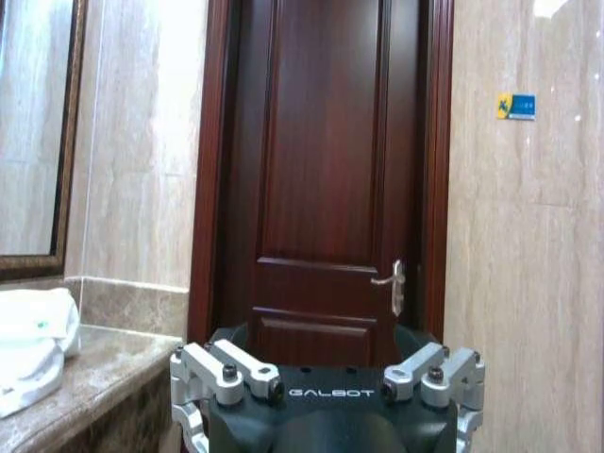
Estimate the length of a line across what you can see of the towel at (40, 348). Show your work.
Physical size ≈ 21.2 cm
Edge pixels: (40, 291), (40, 398)
Apparent size = 398 - 291 = 107 px
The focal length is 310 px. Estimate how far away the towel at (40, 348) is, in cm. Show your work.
Distance = focal length × physical size / apparent size = 310 × 21.2 / 107 = 61.4 cm
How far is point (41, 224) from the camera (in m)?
1.055
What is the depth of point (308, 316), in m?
1.097
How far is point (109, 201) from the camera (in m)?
1.053
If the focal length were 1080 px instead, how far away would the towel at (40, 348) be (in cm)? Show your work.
Distance = focal length × physical size / apparent size = 1080 × 21.2 / 107 = 214.0 cm
